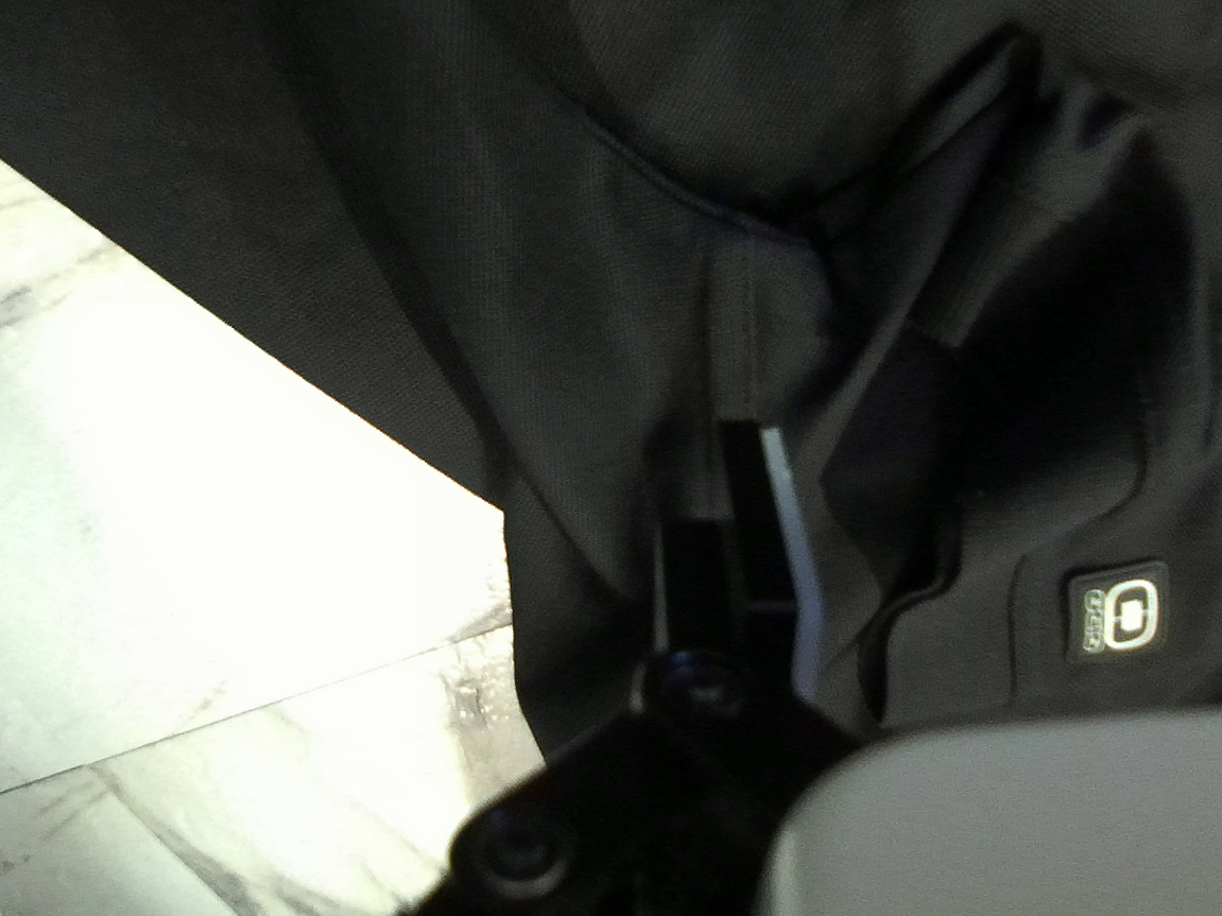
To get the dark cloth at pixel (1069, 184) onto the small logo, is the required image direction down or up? Down.
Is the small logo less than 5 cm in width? Yes.
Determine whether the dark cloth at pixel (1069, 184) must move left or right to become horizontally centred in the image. Left.
